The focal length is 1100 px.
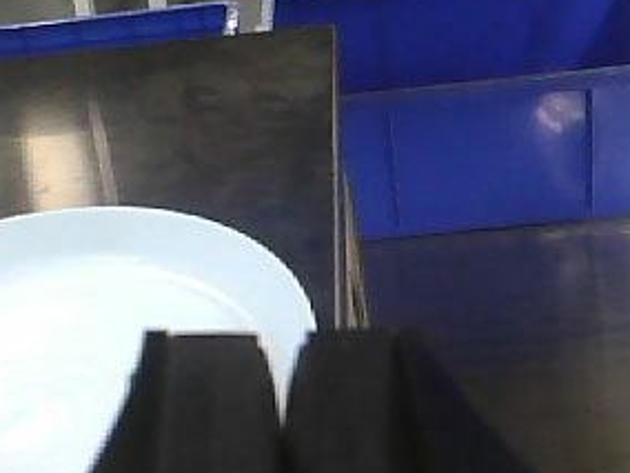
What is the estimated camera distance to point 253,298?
1.137 ft

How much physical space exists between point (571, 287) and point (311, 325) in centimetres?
78.1

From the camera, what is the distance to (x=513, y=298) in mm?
1061

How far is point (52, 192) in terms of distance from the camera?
0.453 metres

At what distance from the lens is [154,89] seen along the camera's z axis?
0.525 metres

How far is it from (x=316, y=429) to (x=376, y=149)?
1005 mm

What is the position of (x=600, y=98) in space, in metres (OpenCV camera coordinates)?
(0.273, -0.133, 1.075)

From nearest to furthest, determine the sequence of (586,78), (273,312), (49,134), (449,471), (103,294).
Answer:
(449,471), (273,312), (103,294), (49,134), (586,78)

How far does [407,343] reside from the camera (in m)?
0.112

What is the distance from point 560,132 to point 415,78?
0.780ft

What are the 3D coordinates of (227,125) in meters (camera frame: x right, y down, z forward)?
(-0.038, -0.049, 0.484)

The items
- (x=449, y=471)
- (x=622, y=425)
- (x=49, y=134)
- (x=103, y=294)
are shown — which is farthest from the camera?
(x=622, y=425)

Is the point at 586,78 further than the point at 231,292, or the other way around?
the point at 586,78

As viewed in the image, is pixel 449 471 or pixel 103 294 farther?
pixel 103 294

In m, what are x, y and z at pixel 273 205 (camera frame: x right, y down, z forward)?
(-0.015, -0.012, 0.419)

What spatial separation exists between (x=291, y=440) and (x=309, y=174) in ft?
1.120

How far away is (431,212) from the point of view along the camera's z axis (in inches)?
44.98

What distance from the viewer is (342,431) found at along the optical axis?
0.100m

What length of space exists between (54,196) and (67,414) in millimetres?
147

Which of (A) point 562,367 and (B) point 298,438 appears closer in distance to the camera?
(B) point 298,438

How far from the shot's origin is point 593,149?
1105 mm

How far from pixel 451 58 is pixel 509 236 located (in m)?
0.240

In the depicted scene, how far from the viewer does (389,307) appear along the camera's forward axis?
1.075 metres
